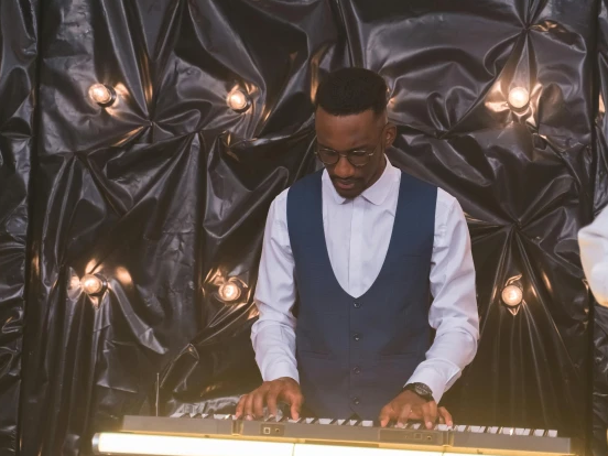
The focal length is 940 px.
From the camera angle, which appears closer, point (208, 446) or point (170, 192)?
point (208, 446)

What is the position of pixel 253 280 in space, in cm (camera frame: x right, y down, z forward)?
(-19, 20, 356)

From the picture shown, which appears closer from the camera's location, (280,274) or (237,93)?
(280,274)

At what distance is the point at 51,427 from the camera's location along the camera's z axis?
3610 mm

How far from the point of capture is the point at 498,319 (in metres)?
3.38

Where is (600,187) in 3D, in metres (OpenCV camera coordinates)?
(1.07, -0.14, 3.34)

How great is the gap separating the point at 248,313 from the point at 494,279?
92 cm

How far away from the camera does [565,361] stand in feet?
10.9

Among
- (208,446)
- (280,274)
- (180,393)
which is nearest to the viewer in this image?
(208,446)

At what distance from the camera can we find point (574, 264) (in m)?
3.34

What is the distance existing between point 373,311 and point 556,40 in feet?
4.11

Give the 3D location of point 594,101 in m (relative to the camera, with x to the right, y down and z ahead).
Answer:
(1.04, -0.45, 3.34)

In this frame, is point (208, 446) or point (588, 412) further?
point (588, 412)

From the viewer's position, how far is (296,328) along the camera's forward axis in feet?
9.86

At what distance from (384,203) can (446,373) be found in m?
0.64

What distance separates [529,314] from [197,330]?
48.4 inches

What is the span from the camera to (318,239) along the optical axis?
2995mm

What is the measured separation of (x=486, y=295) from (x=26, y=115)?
1.89 m

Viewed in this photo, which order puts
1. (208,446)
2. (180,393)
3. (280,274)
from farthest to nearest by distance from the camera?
(180,393) → (280,274) → (208,446)

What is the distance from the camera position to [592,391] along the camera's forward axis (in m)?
3.31

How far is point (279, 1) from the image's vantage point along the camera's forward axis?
11.5 feet

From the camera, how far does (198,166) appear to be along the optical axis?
3.58m

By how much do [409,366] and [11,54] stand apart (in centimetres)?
197
